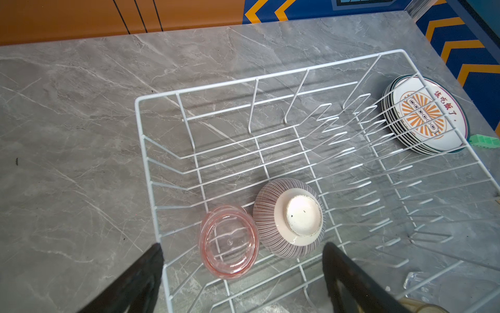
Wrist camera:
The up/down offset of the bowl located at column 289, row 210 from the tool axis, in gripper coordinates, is 7.6 centimetres down.
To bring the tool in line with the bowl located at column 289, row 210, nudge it right.
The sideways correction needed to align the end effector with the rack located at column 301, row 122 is 12.6 centimetres right.
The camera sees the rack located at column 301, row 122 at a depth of 37.2 centimetres.
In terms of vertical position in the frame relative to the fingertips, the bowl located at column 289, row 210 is further up.
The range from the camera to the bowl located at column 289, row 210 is 22.7 centimetres.
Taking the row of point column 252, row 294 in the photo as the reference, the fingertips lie above it.
